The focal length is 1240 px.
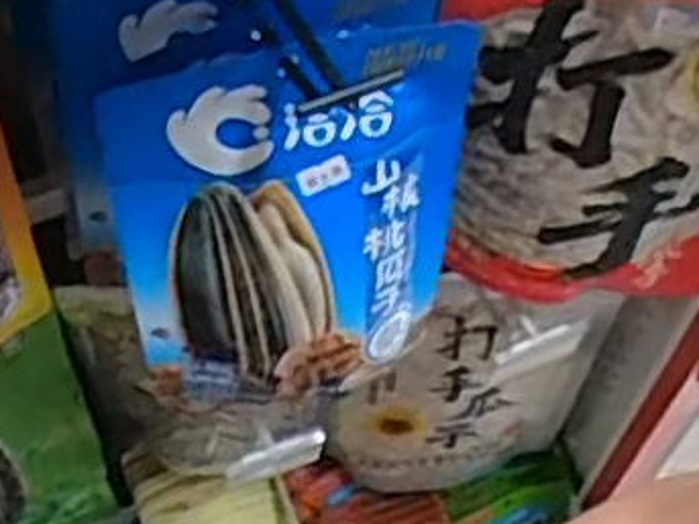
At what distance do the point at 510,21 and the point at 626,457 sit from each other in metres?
0.438

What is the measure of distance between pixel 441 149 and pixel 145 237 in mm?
136

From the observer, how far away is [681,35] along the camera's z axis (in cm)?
60.2

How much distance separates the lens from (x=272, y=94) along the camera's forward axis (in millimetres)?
503

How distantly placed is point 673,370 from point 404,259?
0.335 m

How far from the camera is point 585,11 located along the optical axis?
59.9 centimetres

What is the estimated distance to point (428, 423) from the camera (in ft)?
3.100

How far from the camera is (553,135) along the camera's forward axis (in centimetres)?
64.0

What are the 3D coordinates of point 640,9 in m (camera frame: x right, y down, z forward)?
(0.135, -0.117, 0.596)

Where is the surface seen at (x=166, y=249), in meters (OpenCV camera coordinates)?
(-0.082, -0.005, 0.551)

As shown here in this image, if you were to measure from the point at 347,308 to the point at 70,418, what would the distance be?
1.216 ft

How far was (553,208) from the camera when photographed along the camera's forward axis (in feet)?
2.197

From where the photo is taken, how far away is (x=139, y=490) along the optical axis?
3.433 ft

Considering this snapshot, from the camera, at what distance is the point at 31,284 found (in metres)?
0.631

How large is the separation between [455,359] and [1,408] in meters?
0.321

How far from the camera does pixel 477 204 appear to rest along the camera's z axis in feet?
2.270

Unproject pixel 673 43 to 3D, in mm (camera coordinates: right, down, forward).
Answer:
(152, -102, 605)

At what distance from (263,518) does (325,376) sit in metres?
0.495

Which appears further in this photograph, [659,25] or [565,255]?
[565,255]
